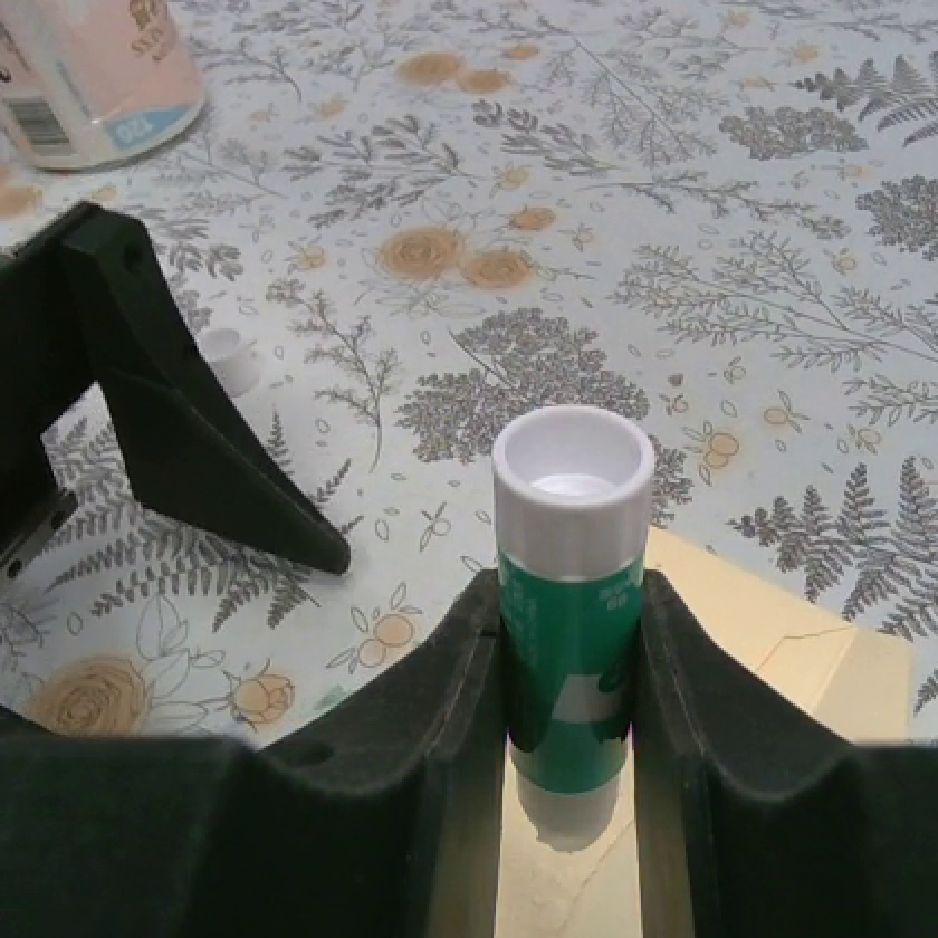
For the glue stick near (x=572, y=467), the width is 0.7 inches.
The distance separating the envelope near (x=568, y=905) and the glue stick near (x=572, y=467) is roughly 6.2 inches.
